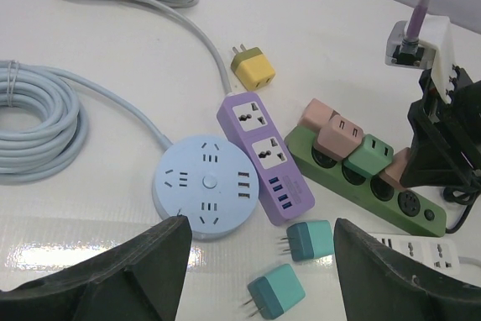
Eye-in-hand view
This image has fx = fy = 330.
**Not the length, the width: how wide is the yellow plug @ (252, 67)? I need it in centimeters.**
4.4 cm.

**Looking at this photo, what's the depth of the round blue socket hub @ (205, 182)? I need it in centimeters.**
33.6 cm.

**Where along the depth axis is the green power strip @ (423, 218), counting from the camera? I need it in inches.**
17.2 in.

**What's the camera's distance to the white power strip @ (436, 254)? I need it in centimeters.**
42.1 cm.

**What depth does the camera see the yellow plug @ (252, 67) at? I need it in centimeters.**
41.7 cm.

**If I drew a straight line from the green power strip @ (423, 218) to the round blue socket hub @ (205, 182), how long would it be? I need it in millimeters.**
292 mm.

